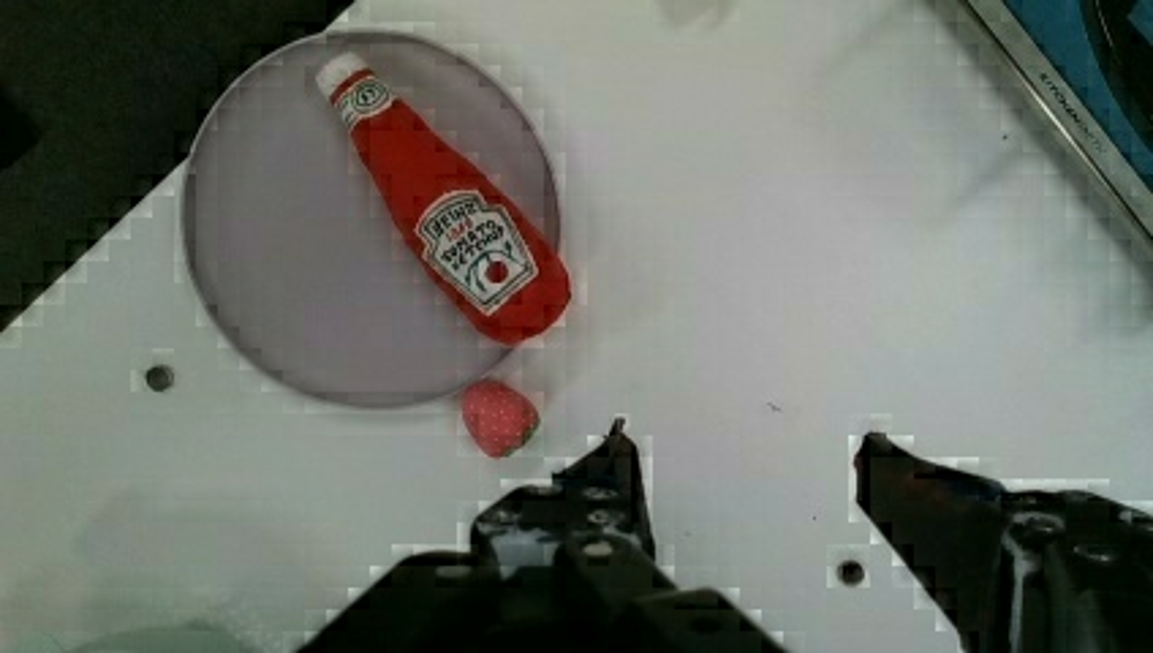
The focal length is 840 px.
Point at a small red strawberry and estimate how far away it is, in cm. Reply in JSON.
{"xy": [498, 417], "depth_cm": 51.7}
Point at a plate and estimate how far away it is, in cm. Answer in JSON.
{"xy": [273, 287], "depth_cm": 54.4}
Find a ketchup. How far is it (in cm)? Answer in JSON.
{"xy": [450, 227], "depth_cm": 48.8}
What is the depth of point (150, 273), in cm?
54.8
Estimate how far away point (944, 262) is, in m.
0.566
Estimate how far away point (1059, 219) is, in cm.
57.3
